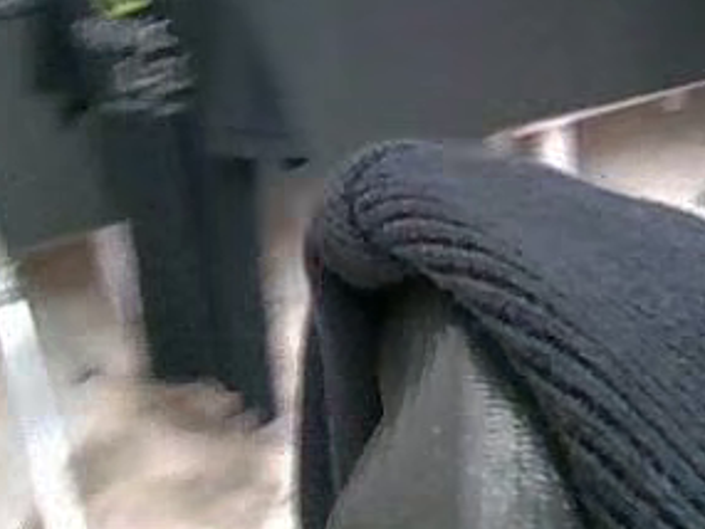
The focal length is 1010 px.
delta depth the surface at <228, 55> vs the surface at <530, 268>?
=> 37.0 inches
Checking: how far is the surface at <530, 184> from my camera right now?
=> 3.2 inches
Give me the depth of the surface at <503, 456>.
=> 2.4 inches
